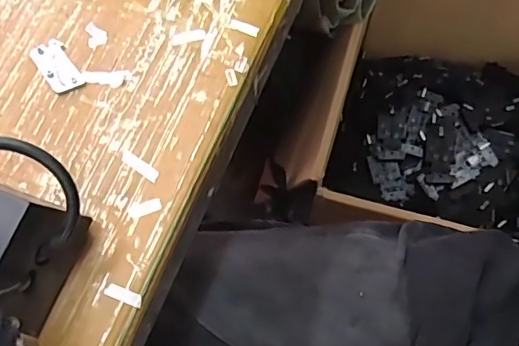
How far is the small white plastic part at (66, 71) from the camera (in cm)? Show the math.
Edges: (32, 48), (119, 87)
True span: about 5.4 cm
Span in pixels = sqrt((119 - 32)^2 + (87 - 48)^2) = 95 px
Focal length: about 510 px
Distance = focal length * true span / span in pixels = 510 * 5.4 / 95 = 29.0 cm
